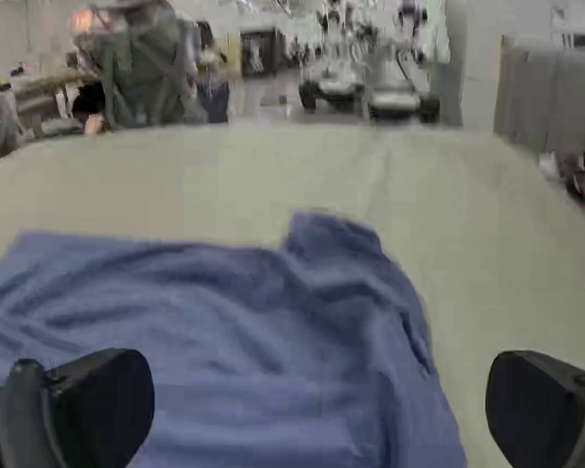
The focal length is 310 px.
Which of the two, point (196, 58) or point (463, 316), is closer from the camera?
point (463, 316)

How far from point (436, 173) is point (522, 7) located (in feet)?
9.717

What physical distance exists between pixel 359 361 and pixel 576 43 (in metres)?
4.689

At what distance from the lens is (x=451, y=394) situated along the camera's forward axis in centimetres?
22.8

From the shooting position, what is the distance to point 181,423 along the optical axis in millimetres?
211

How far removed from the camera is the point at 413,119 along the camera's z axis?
2.602m

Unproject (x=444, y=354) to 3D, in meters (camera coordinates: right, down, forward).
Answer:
(0.145, 0.121, 0.265)

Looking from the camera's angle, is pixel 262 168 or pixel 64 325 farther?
pixel 262 168

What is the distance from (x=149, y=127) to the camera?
126.6cm

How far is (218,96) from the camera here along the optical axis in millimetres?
1704

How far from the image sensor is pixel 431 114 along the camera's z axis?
100.23 inches

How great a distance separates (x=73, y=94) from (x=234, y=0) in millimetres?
5735

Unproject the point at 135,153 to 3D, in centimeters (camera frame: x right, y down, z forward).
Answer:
(-46.6, -22.5, 82.1)

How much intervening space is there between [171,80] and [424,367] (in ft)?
4.571

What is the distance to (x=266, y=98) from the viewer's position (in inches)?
177.82

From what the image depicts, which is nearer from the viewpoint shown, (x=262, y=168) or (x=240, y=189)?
(x=240, y=189)

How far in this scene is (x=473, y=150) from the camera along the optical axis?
806 millimetres

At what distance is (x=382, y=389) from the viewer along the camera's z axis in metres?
0.215

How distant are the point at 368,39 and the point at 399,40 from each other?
58.5cm

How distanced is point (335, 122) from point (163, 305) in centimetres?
318.1

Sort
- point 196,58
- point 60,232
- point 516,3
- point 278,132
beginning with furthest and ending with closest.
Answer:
1. point 516,3
2. point 196,58
3. point 278,132
4. point 60,232

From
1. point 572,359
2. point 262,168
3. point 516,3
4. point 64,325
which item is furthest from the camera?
point 516,3

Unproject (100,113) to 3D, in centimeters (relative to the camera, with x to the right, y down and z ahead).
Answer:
(-174.7, -101.9, 231.0)
